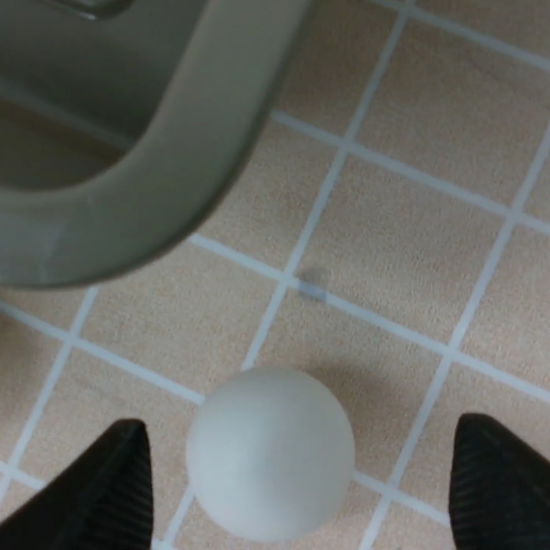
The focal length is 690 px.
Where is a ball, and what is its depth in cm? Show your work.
Pixel: (272, 444)
Edge pixels: (186, 455), (354, 455)
Apparent size = 354 − 186 = 168 px
Actual size ≈ 3.8 cm
Depth = focal length × actual size / apparent size = 690 × 3.8 / 168 = 15.6 cm
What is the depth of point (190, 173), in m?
0.096
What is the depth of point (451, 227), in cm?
18.4
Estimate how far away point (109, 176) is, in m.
0.098
